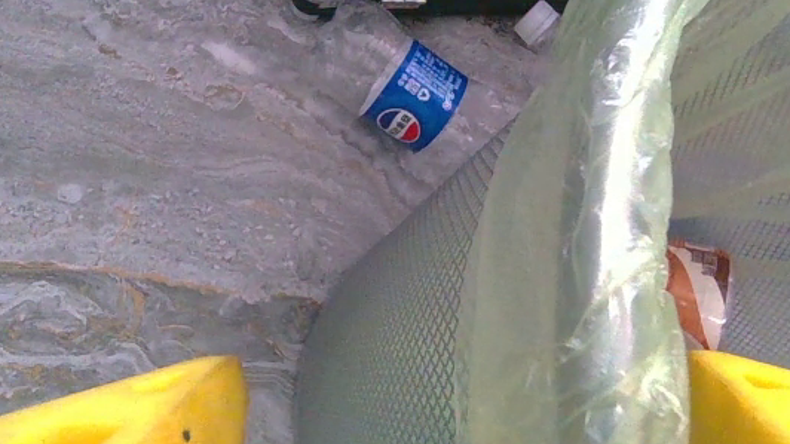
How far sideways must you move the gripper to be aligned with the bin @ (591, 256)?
1.5 centimeters right to line up with the bin @ (591, 256).
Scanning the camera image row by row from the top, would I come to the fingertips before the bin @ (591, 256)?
No.
